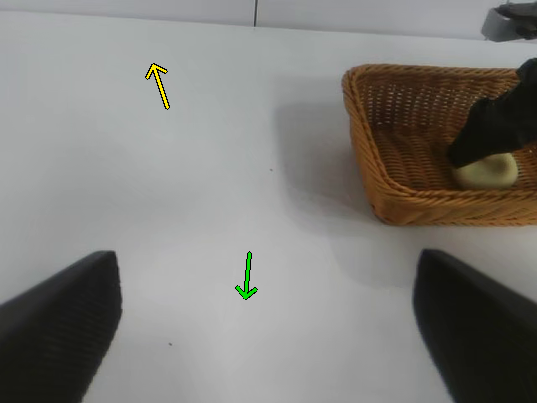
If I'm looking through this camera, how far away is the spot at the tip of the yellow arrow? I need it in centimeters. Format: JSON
{"value_cm": 59.5}
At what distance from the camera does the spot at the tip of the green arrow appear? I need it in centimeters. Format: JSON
{"value_cm": 38.4}
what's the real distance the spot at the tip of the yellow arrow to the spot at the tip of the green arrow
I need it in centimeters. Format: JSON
{"value_cm": 36.6}
